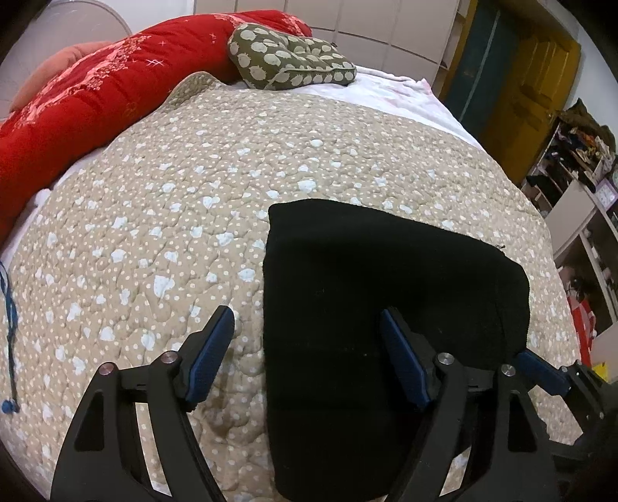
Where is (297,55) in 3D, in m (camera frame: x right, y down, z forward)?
(-0.023, -0.525, 0.472)

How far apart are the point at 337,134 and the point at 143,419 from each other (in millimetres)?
374

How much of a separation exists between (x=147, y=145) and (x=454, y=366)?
0.39 meters

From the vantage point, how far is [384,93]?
0.60m

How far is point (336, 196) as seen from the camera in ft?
0.75

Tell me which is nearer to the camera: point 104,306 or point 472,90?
point 104,306

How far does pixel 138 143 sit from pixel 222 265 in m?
0.27

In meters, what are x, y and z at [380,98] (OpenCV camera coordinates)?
(0.220, -0.457, 0.572)

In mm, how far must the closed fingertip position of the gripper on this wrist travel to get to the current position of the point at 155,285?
106

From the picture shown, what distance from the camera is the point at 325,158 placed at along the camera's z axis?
0.878 ft

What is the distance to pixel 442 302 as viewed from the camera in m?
0.12

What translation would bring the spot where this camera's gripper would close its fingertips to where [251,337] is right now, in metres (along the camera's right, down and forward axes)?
(-0.032, 0.016, 0.004)

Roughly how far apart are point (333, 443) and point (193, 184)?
0.24 meters

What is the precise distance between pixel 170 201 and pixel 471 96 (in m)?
3.34

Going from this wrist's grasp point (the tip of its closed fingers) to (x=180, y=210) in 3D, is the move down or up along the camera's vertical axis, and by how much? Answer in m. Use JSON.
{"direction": "up", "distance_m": 0.073}

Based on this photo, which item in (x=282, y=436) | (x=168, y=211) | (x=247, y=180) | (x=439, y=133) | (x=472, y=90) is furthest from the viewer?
(x=472, y=90)

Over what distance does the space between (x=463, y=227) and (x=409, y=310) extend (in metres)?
0.19

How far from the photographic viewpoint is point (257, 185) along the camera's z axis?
22.3 cm

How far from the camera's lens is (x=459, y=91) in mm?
1904

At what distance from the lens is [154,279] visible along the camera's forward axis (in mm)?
144

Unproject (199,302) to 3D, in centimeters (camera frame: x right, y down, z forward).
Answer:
(-6.9, 3.2, 14.2)

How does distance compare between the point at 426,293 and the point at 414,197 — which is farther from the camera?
the point at 414,197

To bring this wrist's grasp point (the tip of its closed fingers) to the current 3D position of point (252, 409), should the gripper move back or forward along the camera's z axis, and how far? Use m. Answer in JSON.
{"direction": "back", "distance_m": 0.020}

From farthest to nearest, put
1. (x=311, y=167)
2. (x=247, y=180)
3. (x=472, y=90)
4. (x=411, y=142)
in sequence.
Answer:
1. (x=472, y=90)
2. (x=411, y=142)
3. (x=311, y=167)
4. (x=247, y=180)

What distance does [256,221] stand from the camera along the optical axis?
0.19 metres

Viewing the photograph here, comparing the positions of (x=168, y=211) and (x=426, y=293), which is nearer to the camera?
(x=426, y=293)

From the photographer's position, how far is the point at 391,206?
235mm
